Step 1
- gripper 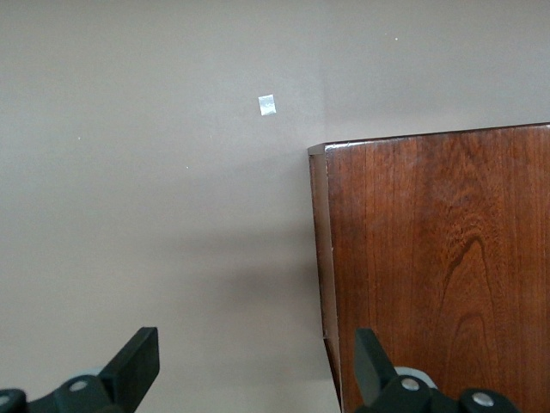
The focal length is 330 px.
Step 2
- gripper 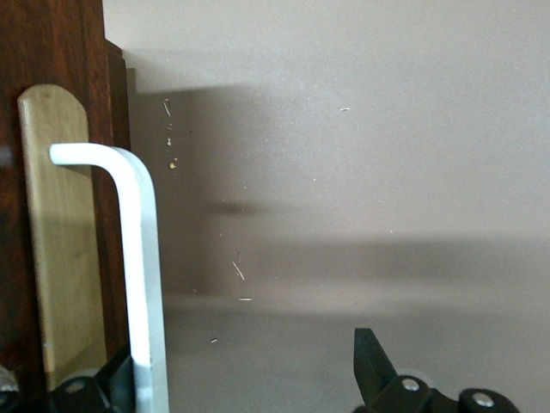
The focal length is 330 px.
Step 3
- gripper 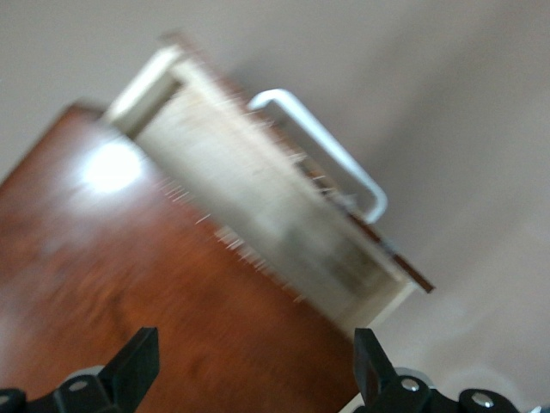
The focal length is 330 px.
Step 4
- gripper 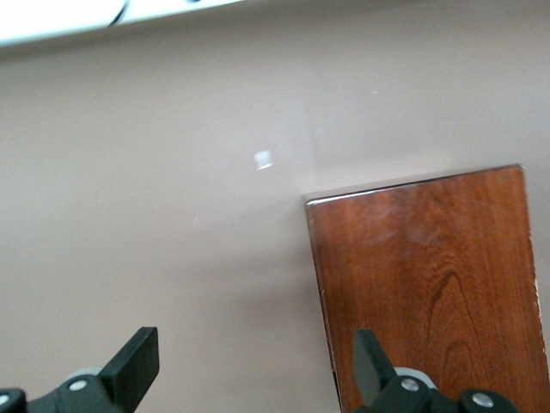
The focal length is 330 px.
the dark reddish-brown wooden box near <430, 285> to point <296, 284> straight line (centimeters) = 26.7
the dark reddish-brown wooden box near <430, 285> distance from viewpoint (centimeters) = 39.6
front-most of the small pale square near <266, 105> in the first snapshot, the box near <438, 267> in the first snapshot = box
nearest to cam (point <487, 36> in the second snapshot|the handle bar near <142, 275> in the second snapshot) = handle bar near <142, 275> in the second snapshot
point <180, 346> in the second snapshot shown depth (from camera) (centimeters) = 28.5
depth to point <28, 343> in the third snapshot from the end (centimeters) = 11.6
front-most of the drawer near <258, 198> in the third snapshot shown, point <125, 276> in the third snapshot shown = point <125, 276> in the third snapshot shown
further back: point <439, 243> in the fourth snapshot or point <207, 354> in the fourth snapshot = point <207, 354> in the fourth snapshot
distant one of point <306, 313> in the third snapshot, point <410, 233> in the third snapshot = point <410, 233> in the third snapshot
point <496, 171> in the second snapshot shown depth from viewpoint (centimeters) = 22.8
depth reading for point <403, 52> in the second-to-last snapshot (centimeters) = 45.4
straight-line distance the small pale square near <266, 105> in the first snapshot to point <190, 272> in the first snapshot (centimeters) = 30.9
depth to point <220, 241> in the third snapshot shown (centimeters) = 26.8
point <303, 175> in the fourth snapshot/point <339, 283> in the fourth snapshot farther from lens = point <303, 175> in the fourth snapshot
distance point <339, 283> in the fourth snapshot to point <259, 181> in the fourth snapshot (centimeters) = 26.8
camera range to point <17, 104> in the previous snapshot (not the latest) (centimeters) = 41.6
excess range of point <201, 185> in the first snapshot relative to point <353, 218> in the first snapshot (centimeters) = 20.3
